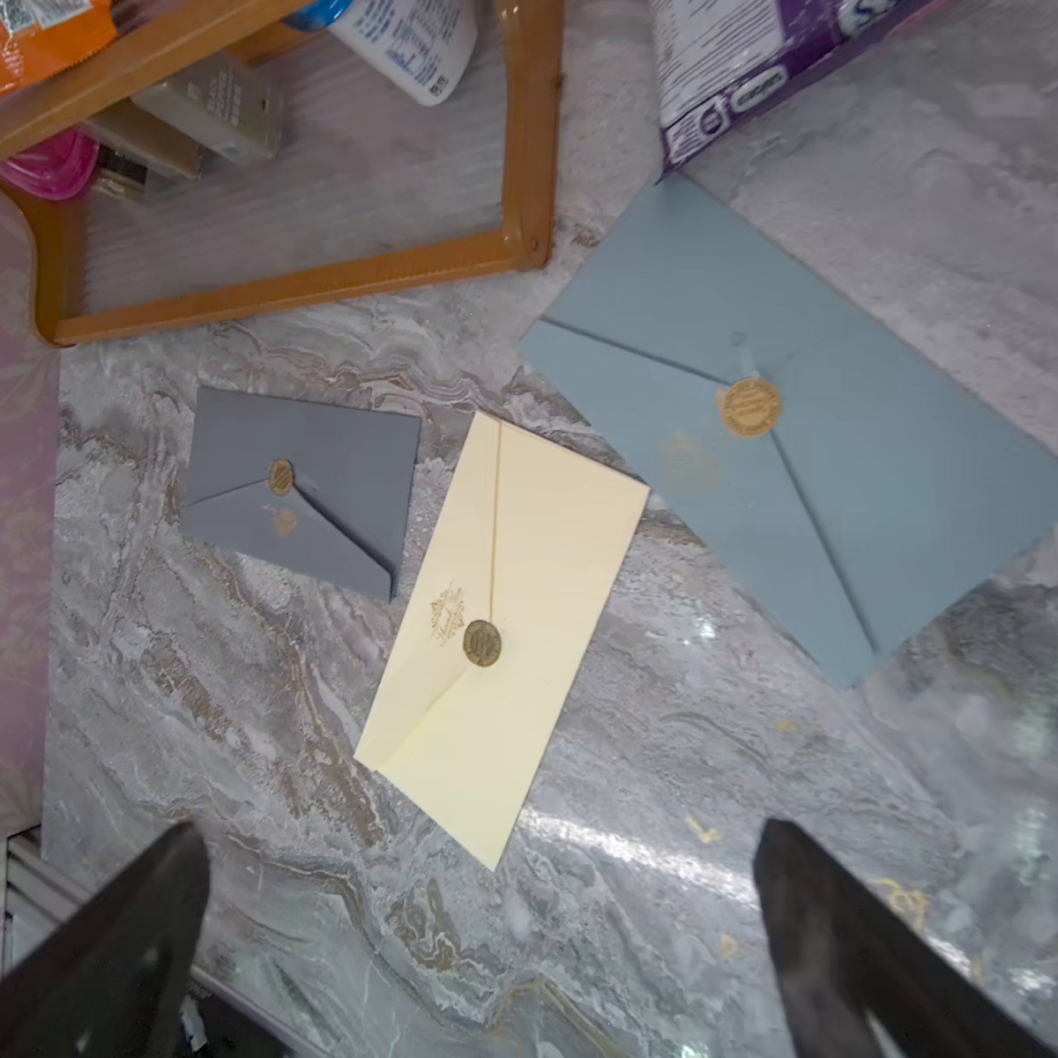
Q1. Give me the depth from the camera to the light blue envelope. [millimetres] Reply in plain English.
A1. The light blue envelope has a depth from the camera of 263 mm.

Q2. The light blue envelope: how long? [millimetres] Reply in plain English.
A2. Tip to tip, the light blue envelope measures about 219 mm.

